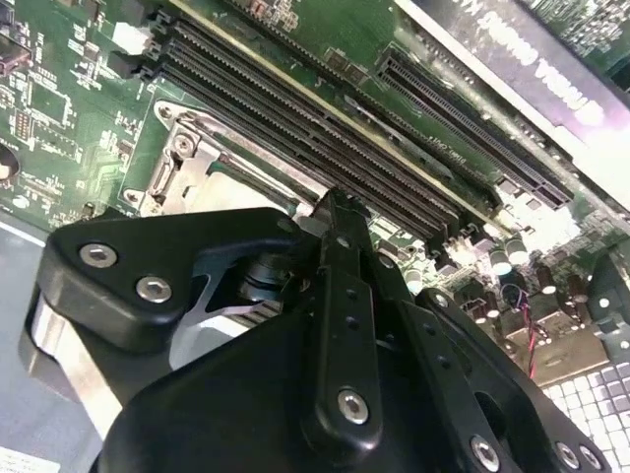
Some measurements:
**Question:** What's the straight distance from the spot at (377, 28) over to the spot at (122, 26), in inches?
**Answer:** about 3.2 in

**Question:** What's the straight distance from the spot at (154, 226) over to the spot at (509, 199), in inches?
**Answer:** about 5.5 in

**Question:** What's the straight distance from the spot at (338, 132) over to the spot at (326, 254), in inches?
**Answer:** about 2.4 in

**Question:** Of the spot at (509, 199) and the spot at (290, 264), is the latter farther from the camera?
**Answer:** no

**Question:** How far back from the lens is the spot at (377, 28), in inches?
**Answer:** about 4.9 in

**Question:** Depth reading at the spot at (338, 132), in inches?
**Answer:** about 5.9 in

